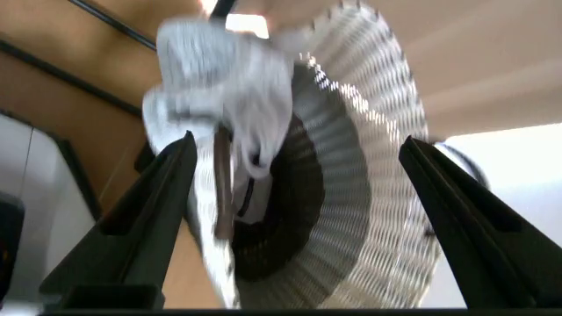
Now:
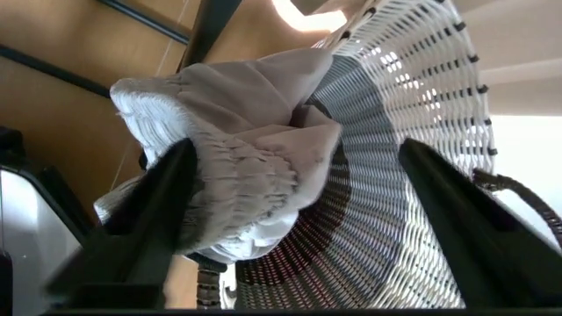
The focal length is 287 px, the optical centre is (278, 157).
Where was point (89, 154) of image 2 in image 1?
[91, 155]
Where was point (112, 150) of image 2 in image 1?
[113, 153]
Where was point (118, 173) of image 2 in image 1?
[115, 175]
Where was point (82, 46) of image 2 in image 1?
[98, 63]
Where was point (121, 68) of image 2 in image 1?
[130, 82]
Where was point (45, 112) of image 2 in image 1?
[58, 115]
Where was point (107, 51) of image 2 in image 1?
[119, 69]
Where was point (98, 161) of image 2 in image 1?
[99, 163]
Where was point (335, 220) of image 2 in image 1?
[314, 220]
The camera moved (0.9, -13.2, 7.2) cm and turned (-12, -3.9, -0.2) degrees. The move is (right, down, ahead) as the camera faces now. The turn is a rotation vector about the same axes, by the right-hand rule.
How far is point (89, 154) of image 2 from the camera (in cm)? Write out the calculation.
Same point in image 1: (91, 155)
Lens distortion: small
Without the rotation = (91, 155) rotated by (12, 3.9, 0.2) degrees = (114, 95)
Disparity in y = 95 - 154 = -59 px
Pixels from centre = 95 - 157 = -62 px
Depth = (focal length * move down - pixels from centre * move ahead) / disparity = (287 * (-13.2) - (-62) * 7.2) / (-59) = (-3788.4 - (-446.4)) / (-59) = -3342 / (-59) = 56.6 cm
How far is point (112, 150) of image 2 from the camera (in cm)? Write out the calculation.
Same point in image 1: (113, 153)
Lens distortion: small
Without the rotation = (113, 153) rotated by (12, 3.9, 0.2) degrees = (135, 92)
Disparity in y = 92 - 150 = -58 px
Pixels from centre = 92 - 157 = -65 px
Depth = (focal length * move down - pixels from centre * move ahead) / disparity = (287 * (-13.2) - (-65) * 7.2) / (-58) = (-3788.4 - (-468)) / (-58) = -3320.4 / (-58) = 57.2 cm
